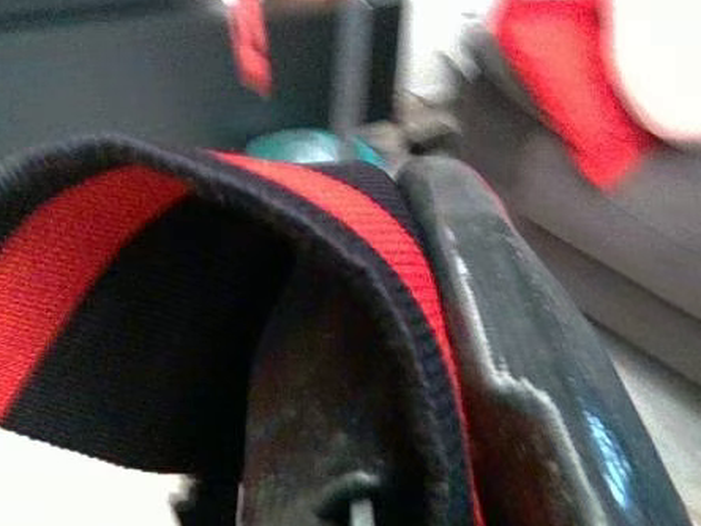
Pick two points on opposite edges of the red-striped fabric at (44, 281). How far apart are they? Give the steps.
Actual span ≈ 1.1 cm
Edge pixels: (2, 247), (75, 307)
Span in the image = √((75 − 2)² + (307 − 247)²) = 94 px
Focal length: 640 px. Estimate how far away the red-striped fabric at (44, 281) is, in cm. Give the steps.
Distance = focal length × actual span / span in the image = 640 × 1.1 / 94 = 7.5 cm
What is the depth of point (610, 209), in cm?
102.4
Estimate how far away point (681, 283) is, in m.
0.96
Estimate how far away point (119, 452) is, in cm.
8.3
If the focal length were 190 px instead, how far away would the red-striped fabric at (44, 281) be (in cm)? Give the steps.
Distance = focal length × actual span / span in the image = 190 × 1.1 / 94 = 2.2 cm
